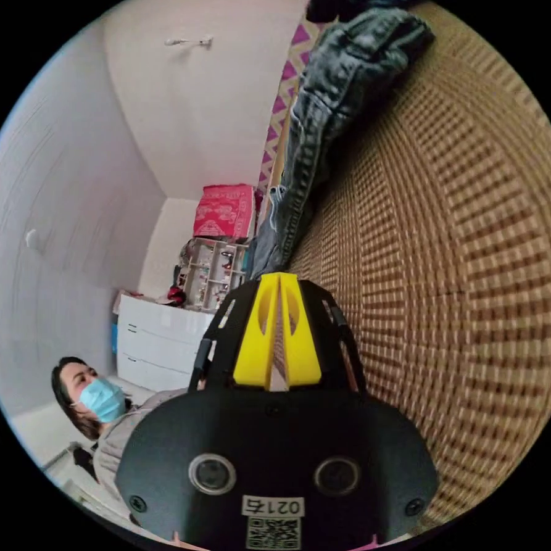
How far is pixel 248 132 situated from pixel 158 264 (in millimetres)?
3025

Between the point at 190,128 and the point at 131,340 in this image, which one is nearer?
the point at 190,128

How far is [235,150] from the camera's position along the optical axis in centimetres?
215.5

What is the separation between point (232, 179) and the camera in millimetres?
2838

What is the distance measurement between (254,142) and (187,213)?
7.278 ft

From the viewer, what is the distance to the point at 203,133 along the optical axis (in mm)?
1830

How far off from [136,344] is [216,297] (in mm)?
1896

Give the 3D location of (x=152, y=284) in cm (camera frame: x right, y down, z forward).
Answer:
(-261.6, 18.1, 321.2)

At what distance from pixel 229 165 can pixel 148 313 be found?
2857mm

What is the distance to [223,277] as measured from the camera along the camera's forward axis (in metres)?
3.282

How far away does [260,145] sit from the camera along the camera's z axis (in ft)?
6.656

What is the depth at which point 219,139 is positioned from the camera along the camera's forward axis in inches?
76.95

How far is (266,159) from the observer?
89.52 inches

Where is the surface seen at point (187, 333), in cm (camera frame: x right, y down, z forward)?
(-146.9, 95.3, 261.2)

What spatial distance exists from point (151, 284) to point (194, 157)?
2628 mm

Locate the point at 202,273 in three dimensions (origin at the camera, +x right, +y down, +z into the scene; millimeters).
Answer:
(-1436, -38, 3290)

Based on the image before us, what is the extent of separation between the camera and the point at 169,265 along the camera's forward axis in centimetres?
327.4

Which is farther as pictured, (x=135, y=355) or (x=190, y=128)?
(x=135, y=355)

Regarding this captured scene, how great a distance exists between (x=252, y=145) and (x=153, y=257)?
297.1 centimetres

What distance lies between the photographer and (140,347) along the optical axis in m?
2.555
